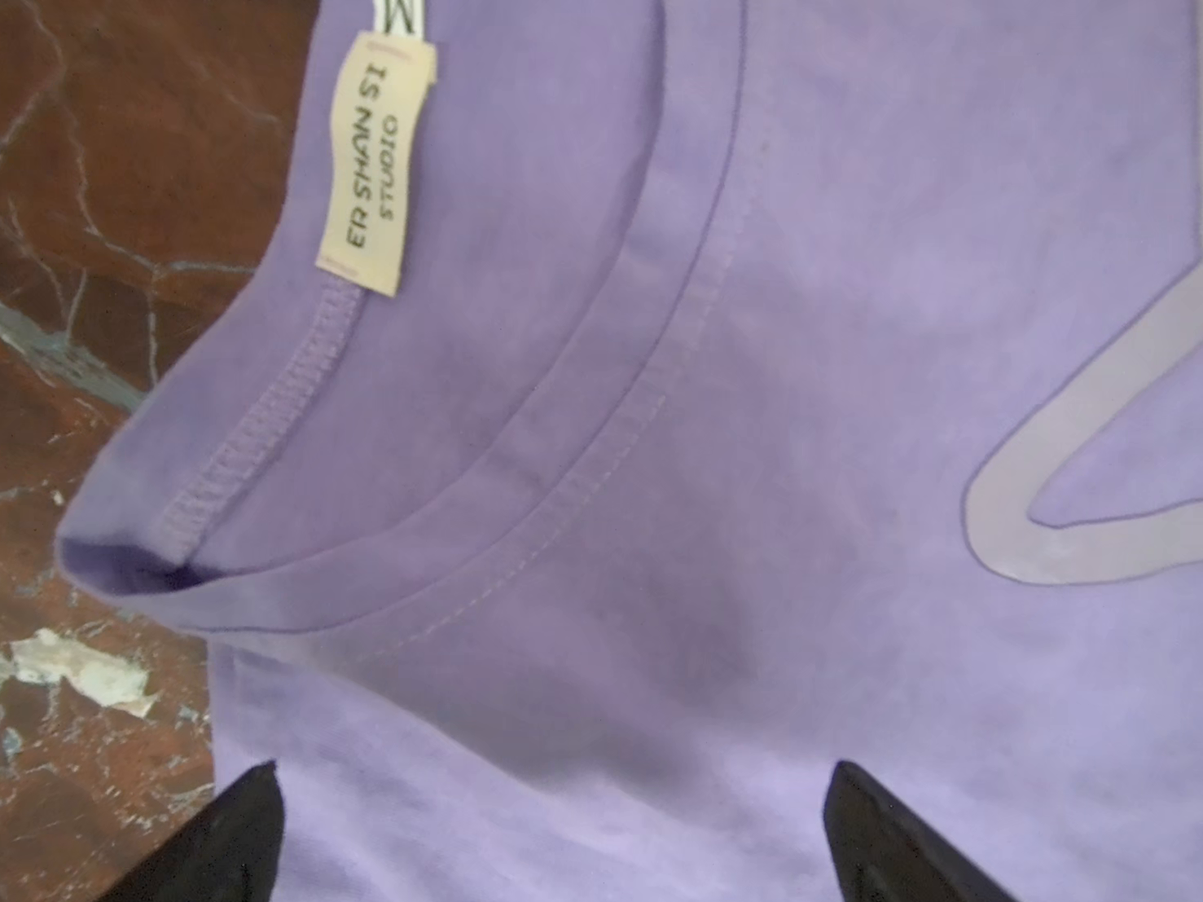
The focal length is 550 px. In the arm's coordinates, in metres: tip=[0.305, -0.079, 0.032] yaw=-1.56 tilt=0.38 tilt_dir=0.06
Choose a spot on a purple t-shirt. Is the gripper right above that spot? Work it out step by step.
Purple t-shirt: pixel (807, 446)
Going straight down, the gripper lands at: (549, 729)
Error right in the picture ≈ 0.053 m
Error up in the picture ≈ 0.056 m
Picture right, in the arm's axes = (cos(yaw), sin(yaw)) = (cos(-1.56), sin(-1.56)) = (0.011, -1.000)
Picture up, in the arm's axes = (-sin(yaw), cos(yaw)) = (1.000, 0.011)
Move = error right × picture right + error up × picture up = 0.053 × (0.011, -1.000) + 0.056 × (1.000, 0.011) = (0.057, -0.052) m
Target = tip + move = (0.305, -0.079) + (0.057, -0.052) = (0.362, -0.131) m
Length of the move = √(0.057² + (-0.052)²) = 0.077 m
Lined up (within 0.02 m)? 0.077 ≥ 0.02, so no
